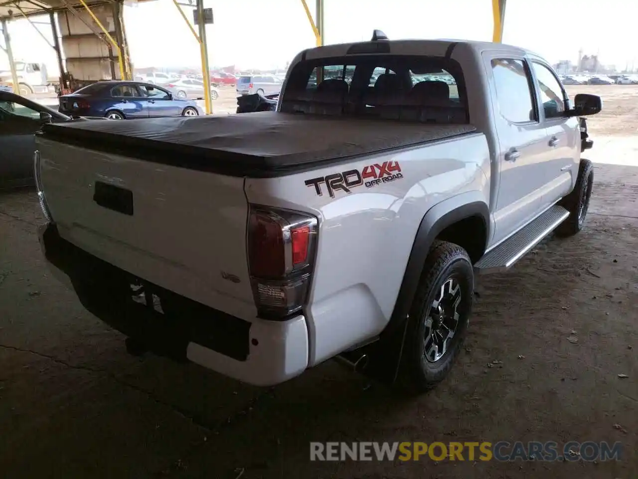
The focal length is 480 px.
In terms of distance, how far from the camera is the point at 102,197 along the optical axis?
213 cm

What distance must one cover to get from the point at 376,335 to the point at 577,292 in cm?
260

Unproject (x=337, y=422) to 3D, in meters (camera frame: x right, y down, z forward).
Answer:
(0.10, 0.94, 2.46)

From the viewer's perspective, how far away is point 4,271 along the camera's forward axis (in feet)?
14.1

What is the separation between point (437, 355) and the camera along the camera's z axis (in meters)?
2.71

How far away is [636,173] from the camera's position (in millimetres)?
8461

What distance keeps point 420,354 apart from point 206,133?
1531 millimetres

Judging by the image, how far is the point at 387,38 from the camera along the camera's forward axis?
3.64 m

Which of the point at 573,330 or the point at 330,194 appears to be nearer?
the point at 330,194

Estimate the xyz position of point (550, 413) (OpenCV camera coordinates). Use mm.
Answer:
(1214, 914, 2529)

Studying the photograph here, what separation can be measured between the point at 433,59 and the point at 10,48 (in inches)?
1157

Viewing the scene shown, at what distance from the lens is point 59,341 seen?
3189mm

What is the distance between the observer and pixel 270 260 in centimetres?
162

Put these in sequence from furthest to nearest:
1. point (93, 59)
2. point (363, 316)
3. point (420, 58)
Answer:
point (93, 59) → point (420, 58) → point (363, 316)

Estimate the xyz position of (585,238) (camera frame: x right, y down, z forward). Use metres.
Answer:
(2.88, -0.01, 5.21)

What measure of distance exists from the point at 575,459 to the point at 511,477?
354mm

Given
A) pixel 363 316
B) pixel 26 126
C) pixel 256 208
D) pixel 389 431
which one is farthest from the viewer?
pixel 26 126

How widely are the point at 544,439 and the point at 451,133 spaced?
159 cm

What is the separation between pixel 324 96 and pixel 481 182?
1.59 m

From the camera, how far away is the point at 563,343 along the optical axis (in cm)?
320

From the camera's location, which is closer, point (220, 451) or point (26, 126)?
point (220, 451)

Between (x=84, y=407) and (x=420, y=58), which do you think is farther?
(x=420, y=58)

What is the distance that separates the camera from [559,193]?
438 cm
